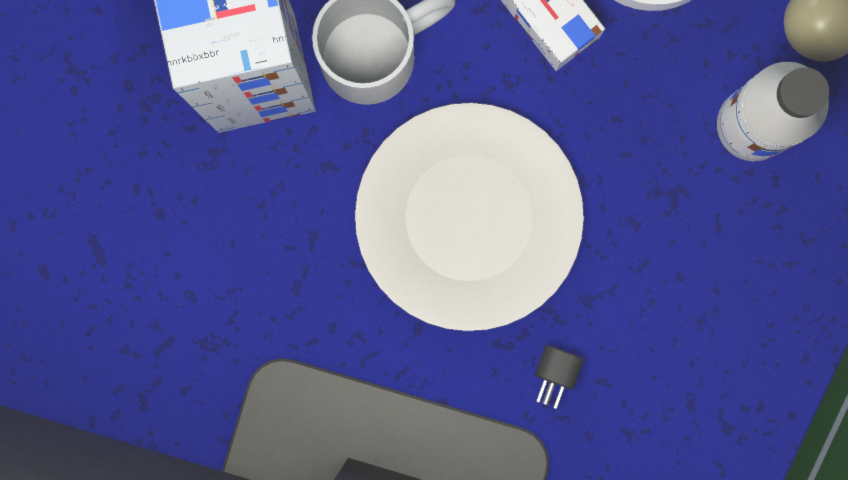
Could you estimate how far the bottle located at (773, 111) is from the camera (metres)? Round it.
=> Approx. 1.1 m.
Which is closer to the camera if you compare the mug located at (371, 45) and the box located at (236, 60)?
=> The box.
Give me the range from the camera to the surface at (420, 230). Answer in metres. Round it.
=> Approx. 1.2 m.
